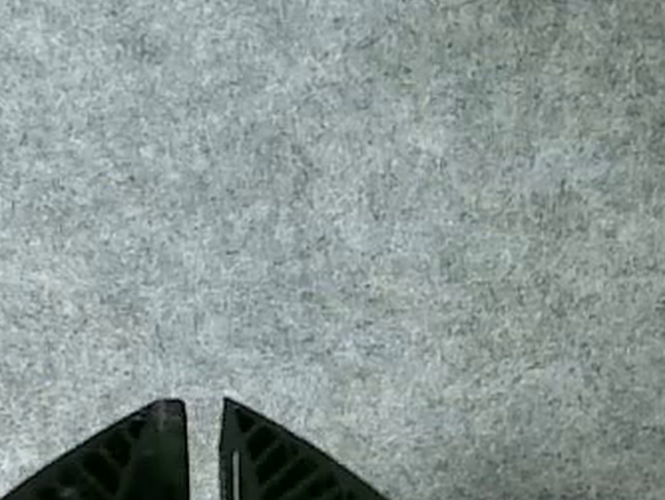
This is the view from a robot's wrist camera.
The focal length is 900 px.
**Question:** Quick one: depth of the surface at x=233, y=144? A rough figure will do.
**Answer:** 24 cm.

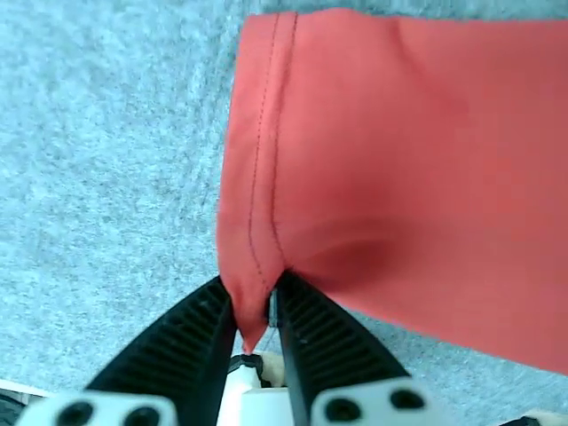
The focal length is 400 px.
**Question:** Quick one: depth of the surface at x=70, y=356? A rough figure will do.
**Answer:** 26 cm.

